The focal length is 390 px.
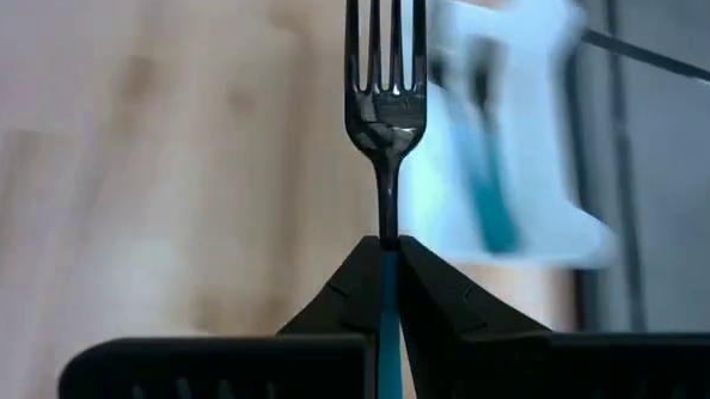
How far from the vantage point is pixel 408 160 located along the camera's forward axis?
0.296 m

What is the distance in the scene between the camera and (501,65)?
324mm

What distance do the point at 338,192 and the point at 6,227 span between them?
7.78 inches

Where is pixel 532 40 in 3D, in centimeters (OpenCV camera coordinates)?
(14.1, -12.7, 30.3)

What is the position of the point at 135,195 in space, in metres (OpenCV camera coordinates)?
(-0.137, -0.003, 0.244)

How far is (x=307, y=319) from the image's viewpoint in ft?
0.208

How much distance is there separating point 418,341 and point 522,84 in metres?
0.304

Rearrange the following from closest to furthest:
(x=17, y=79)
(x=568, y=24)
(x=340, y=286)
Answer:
(x=340, y=286) → (x=17, y=79) → (x=568, y=24)

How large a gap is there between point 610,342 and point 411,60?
0.095 m

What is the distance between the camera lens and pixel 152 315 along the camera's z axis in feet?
0.765

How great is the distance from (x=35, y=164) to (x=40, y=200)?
0.022 meters

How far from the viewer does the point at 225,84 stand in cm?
27.3

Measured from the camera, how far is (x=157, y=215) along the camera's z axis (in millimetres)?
245

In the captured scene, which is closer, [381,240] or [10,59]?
[381,240]

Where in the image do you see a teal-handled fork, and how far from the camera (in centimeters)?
[386,122], 10.7 centimeters

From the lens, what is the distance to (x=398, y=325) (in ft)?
0.305

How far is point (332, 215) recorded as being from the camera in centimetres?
27.6

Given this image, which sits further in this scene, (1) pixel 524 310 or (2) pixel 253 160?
(1) pixel 524 310
